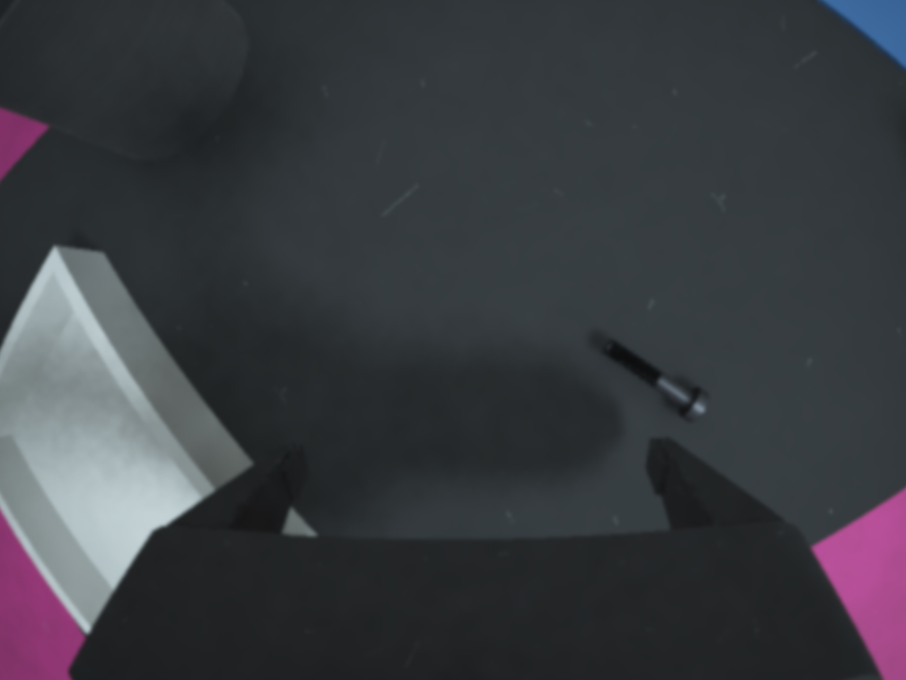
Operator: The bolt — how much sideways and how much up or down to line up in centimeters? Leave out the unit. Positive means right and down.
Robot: 5.6, -1.7
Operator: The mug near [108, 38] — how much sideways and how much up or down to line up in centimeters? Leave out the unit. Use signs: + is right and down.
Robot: -10.0, -13.1
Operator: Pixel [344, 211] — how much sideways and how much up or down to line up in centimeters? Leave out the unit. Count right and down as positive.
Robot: -4.4, -6.4
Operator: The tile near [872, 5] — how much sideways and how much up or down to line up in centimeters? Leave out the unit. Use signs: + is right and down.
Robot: 16.8, -16.7
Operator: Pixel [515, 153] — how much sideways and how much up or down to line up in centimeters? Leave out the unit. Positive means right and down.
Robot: 1.3, -8.1
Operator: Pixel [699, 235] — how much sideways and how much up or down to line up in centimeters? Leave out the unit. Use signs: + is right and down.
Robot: 7.4, -5.7
